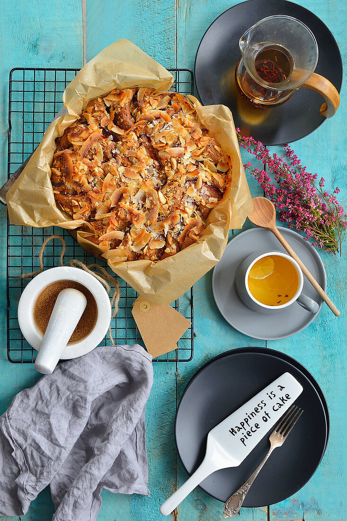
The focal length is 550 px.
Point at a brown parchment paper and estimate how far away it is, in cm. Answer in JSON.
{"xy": [46, 210], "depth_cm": 64.7}
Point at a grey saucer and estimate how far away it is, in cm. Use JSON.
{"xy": [253, 318], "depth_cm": 76.1}
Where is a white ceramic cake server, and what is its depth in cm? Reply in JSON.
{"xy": [239, 434], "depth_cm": 73.7}
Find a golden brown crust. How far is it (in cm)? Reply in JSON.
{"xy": [140, 172], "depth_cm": 64.5}
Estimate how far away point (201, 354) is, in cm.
77.1
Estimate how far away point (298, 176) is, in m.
0.775
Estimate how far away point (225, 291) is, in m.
0.757
